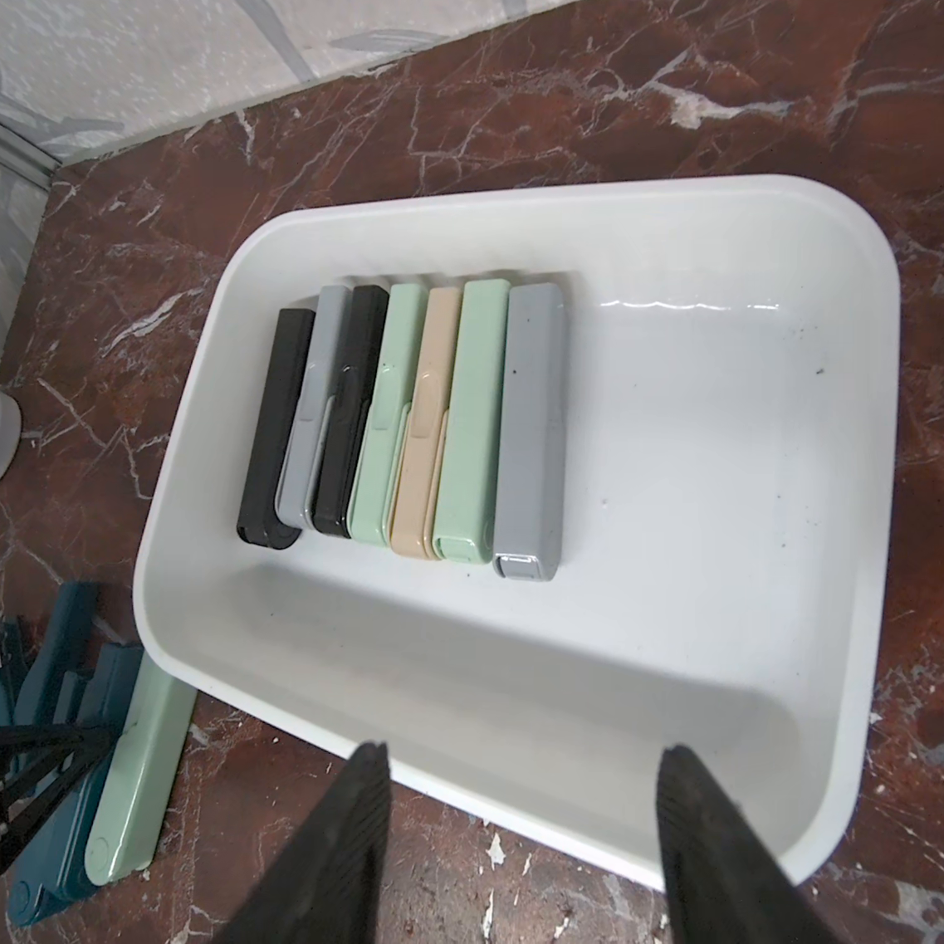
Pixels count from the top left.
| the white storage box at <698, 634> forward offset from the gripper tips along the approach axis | 0.135 meters |
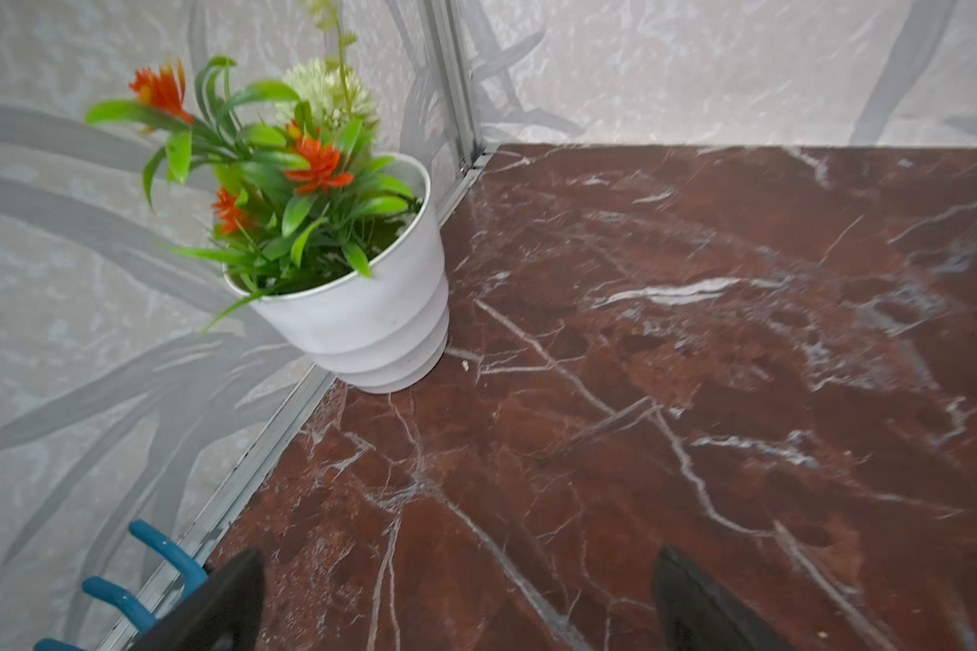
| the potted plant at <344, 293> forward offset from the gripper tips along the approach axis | 0.122 meters |
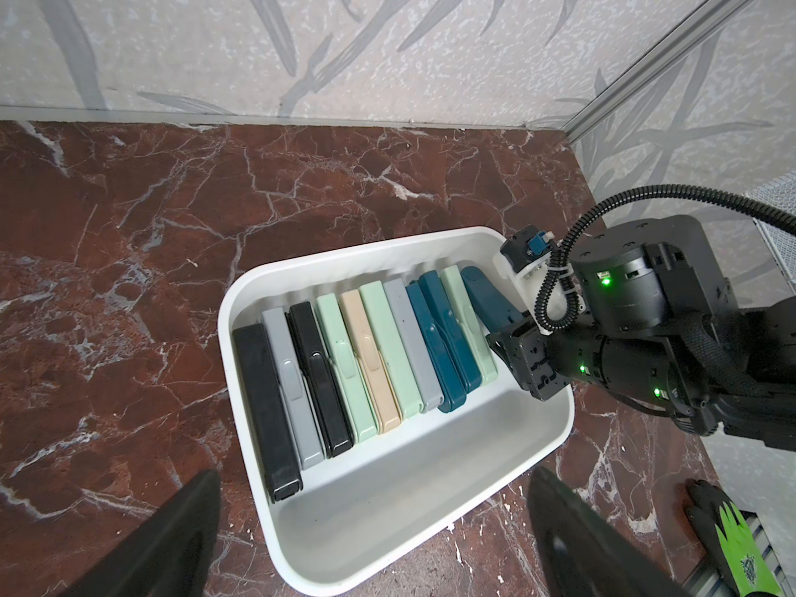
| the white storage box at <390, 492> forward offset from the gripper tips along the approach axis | 0.156 meters |
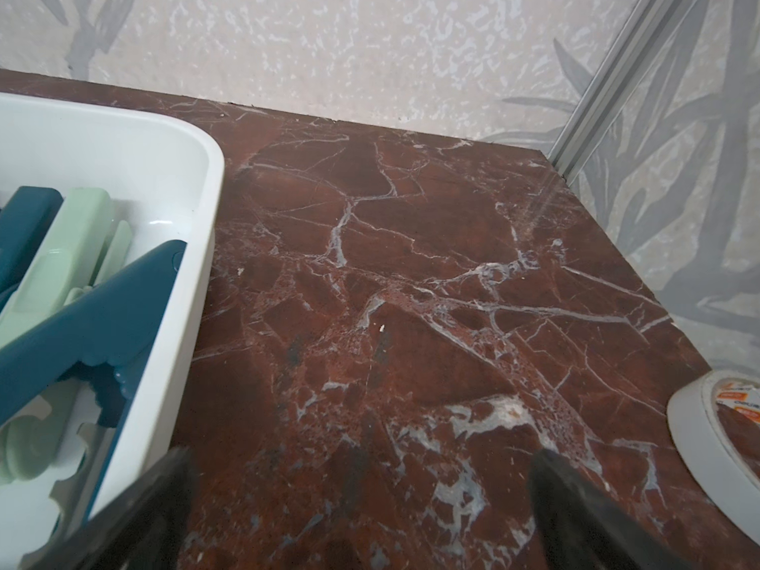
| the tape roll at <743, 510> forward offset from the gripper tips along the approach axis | 0.045 meters |
